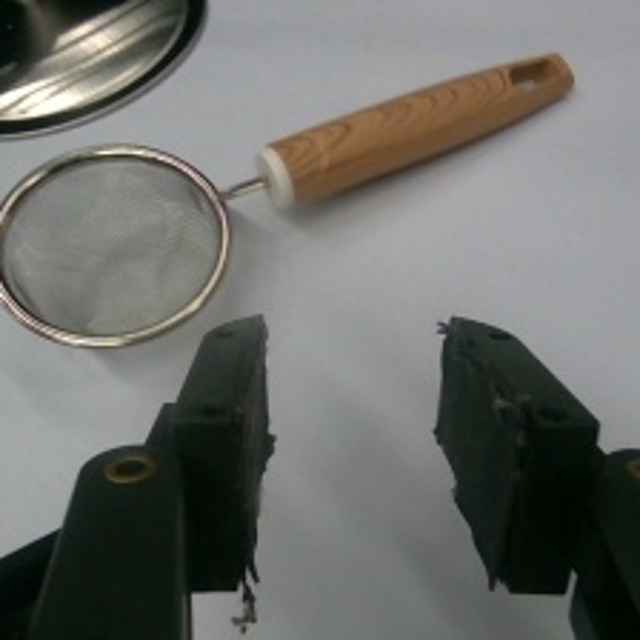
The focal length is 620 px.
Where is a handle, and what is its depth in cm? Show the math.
Position in the image: (392, 135)
Opposite edges: (406, 96), (428, 155)
Apparent size = √((428 - 406)² + (155 - 96)²) = 63 px
Actual size ≈ 2.0 cm
Distance = focal length × actual size / apparent size = 620 × 2.0 / 63 = 19.7 cm
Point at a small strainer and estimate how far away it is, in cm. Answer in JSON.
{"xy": [110, 230], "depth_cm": 20.6}
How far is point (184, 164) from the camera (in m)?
0.19
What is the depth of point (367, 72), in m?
0.25
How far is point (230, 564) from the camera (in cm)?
7.5
